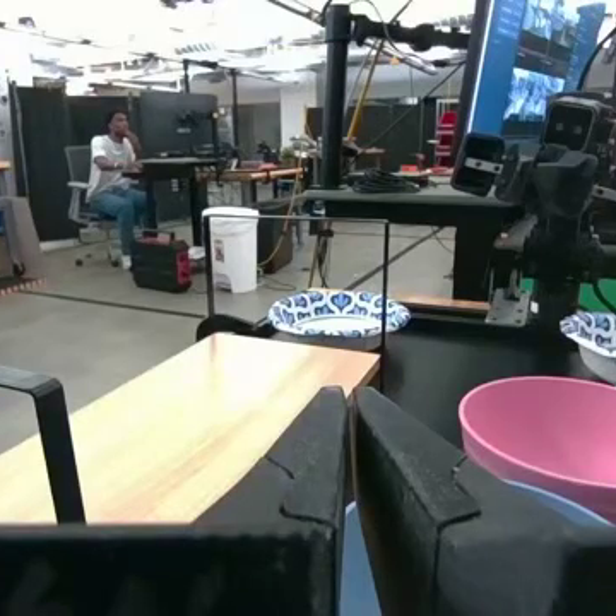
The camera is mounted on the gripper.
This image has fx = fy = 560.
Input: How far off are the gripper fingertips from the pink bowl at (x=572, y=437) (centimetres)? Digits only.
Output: 36.5
